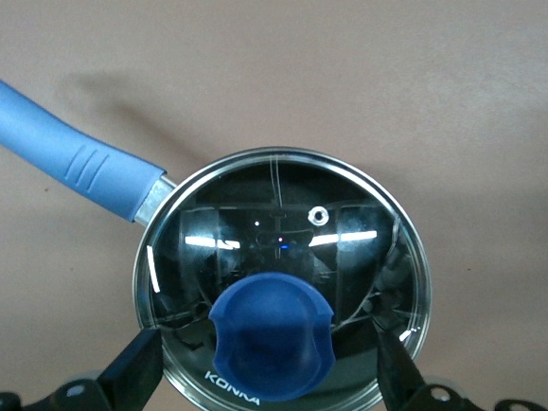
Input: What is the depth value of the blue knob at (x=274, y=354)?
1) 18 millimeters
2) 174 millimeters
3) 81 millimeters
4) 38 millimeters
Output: 2)
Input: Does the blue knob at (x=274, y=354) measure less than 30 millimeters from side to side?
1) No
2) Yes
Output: 1)
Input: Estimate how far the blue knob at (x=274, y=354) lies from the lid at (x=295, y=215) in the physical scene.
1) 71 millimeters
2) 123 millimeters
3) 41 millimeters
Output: 1)
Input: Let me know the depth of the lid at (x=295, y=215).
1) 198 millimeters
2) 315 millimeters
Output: 1)
